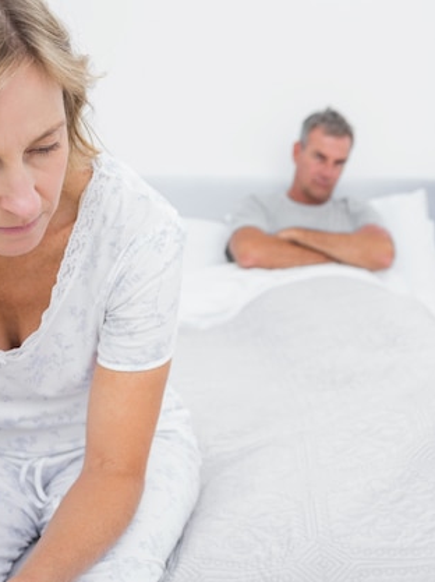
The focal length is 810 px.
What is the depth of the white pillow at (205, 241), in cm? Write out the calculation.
Opposite edges: (192, 218), (192, 270)
Physical size ≈ 18.0 cm
Size in pixels = 270 − 218 = 52 px
Distance = focal length × physical size ÷ size in pixels = 810 × 18.0 ÷ 52 = 280.4 cm
